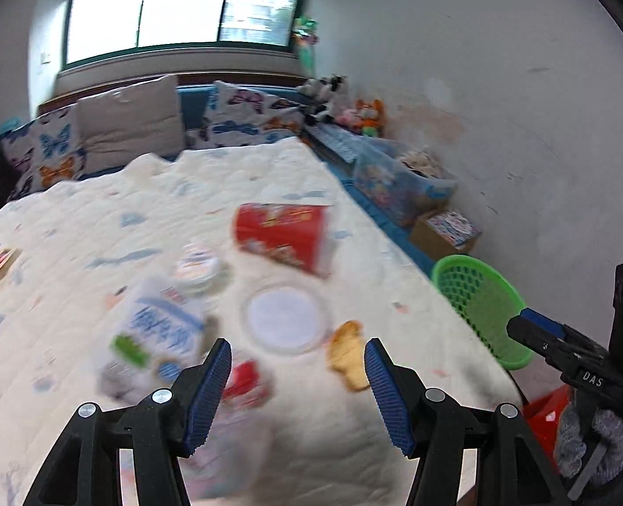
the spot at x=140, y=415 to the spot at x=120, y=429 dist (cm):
1.0
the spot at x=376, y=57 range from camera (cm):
128.4
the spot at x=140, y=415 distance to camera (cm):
5.6
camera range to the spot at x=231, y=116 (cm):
135.8
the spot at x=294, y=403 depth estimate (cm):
20.9
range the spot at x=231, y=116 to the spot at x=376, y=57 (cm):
93.3
